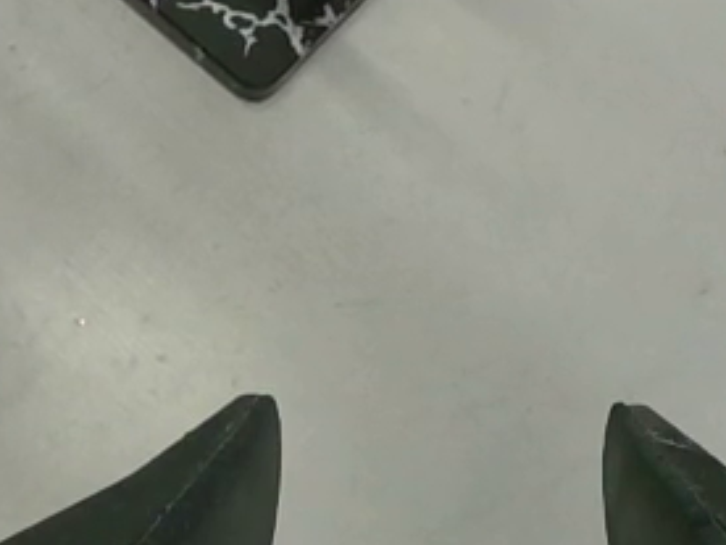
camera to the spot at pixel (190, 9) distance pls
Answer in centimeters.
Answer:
55.1
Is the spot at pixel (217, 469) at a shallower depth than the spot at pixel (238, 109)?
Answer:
Yes
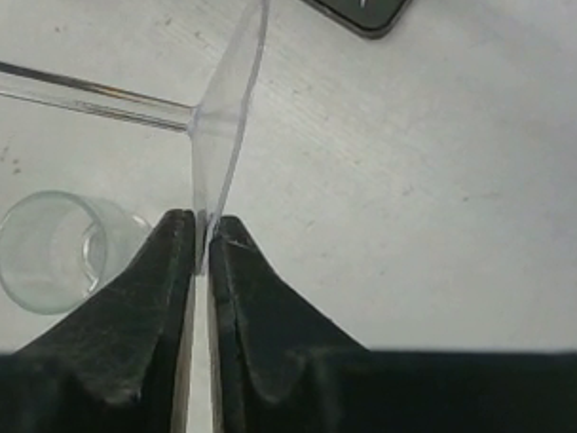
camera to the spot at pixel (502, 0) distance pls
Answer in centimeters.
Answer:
48.4
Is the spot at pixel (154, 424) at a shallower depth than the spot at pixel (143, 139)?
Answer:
Yes
